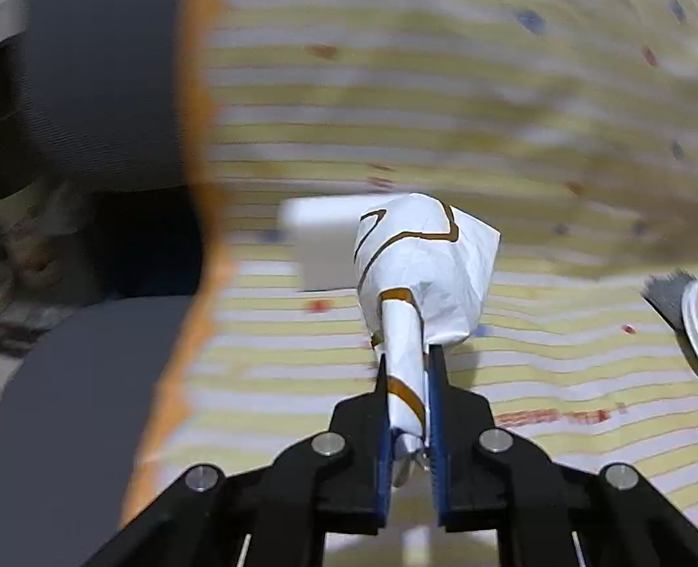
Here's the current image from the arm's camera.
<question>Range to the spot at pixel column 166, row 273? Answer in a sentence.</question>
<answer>The depth at the spot at pixel column 166, row 273 is 0.346 m.</answer>
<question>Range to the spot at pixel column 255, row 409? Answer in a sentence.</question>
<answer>The depth at the spot at pixel column 255, row 409 is 0.238 m.</answer>
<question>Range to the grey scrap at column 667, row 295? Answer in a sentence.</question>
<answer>The depth at the grey scrap at column 667, row 295 is 0.277 m.</answer>
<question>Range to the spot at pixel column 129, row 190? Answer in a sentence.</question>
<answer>The depth at the spot at pixel column 129, row 190 is 0.294 m.</answer>
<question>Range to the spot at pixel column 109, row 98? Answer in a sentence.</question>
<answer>The depth at the spot at pixel column 109, row 98 is 0.242 m.</answer>
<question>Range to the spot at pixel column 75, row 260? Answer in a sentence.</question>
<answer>The depth at the spot at pixel column 75, row 260 is 0.657 m.</answer>
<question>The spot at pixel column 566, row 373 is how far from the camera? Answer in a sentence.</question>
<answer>Seen from the camera, the spot at pixel column 566, row 373 lies at a depth of 0.242 m.</answer>
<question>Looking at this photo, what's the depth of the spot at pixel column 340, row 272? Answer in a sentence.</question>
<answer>The spot at pixel column 340, row 272 has a depth from the camera of 0.306 m.</answer>
